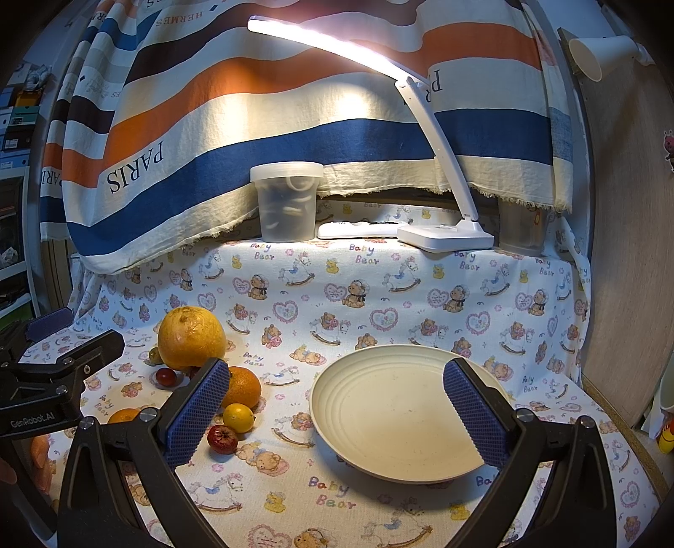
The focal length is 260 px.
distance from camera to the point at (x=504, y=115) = 209 millimeters
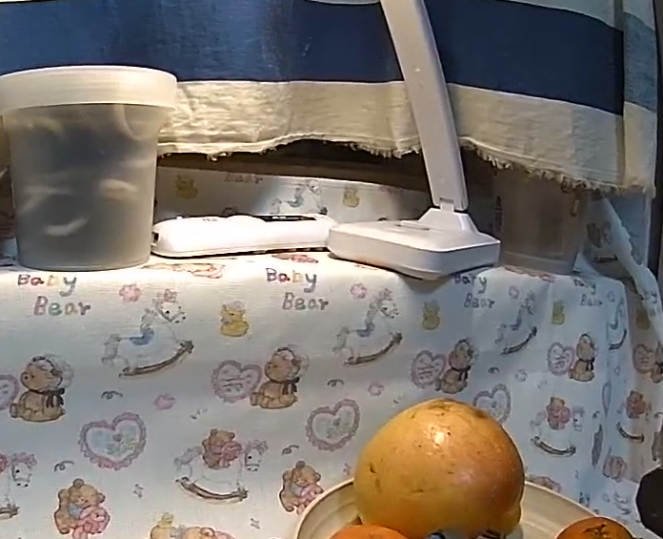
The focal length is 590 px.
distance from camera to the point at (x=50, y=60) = 316 millimeters
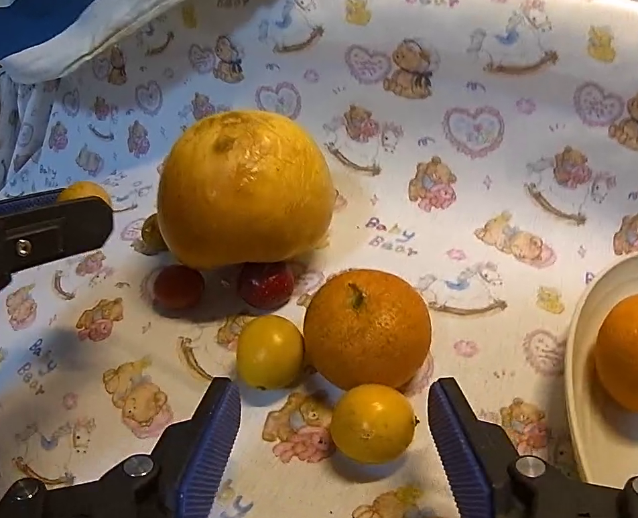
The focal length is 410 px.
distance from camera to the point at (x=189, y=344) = 184 millimeters
